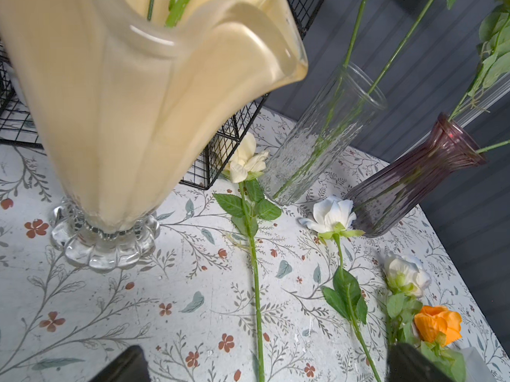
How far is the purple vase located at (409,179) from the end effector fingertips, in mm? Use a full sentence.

The separation between the fingertips and the purple vase located at (409,179) measures 419 millimetres.

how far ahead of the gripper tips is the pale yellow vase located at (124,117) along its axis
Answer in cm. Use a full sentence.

Moving straight along its axis, the tool tip reaches the level of the pale yellow vase located at (124,117) after 6 centimetres.

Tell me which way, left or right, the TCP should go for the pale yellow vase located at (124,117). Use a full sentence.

Relative to the end effector, the pale yellow vase located at (124,117) falls on the left.

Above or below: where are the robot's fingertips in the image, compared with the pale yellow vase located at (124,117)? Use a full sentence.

In the image, the robot's fingertips are below the pale yellow vase located at (124,117).

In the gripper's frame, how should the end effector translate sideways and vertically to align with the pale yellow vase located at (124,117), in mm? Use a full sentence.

To line the gripper up with the pale yellow vase located at (124,117) in its own frame, it should move 63 millimetres left and 73 millimetres up.

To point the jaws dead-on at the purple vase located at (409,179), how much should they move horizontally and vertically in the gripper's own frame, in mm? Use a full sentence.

To center the purple vase located at (409,179) on the tool axis, the gripper moves 241 millimetres right and 55 millimetres down.

